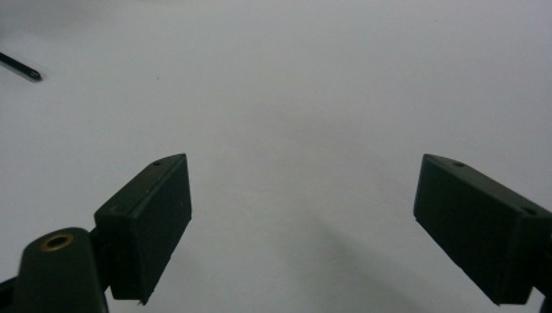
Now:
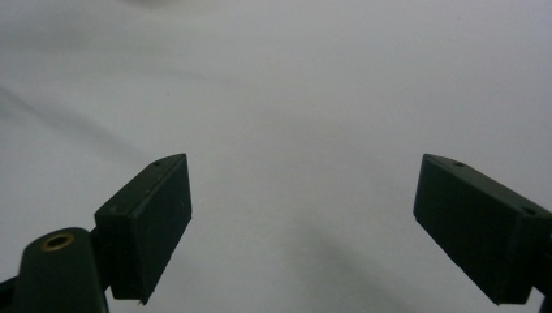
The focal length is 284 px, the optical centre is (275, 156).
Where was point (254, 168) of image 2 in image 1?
[241, 146]
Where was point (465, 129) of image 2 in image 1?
[449, 104]
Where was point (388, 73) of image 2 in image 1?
[375, 53]
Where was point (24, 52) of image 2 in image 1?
[15, 42]
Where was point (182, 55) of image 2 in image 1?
[172, 41]
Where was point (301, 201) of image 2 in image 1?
[287, 175]
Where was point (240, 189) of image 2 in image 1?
[227, 165]
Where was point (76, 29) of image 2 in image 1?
[66, 18]
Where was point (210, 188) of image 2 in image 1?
[198, 165]
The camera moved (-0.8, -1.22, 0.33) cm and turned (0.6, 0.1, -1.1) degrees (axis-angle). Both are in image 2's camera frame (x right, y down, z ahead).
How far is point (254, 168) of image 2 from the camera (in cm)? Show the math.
In image 1: (241, 146)
Lens distortion: small
Without the rotation = (241, 146) rotated by (-0.6, -0.1, 1.1) degrees = (241, 148)
Disparity in y = 148 - 168 = -20 px
Pixels from centre = 148 - 156 = -8 px
Depth = (focal length * move down - pixels from centre * move ahead) / disparity = (284 * (-1.22) - (-8) * 0.33) / (-20) = (-346.48 - (-2.64)) / (-20) = -343.84 / (-20) = 17.2 cm
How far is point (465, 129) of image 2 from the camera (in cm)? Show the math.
In image 1: (449, 104)
Lens distortion: small
Without the rotation = (449, 104) rotated by (-0.6, -0.1, 1.1) degrees = (449, 110)
Disparity in y = 110 - 129 = -19 px
Pixels from centre = 110 - 156 = -46 px
Depth = (focal length * move down - pixels from centre * move ahead) / disparity = (284 * (-1.22) - (-46) * 0.33) / (-19) = (-346.48 - (-15.18)) / (-19) = -331.3 / (-19) = 17.4 cm
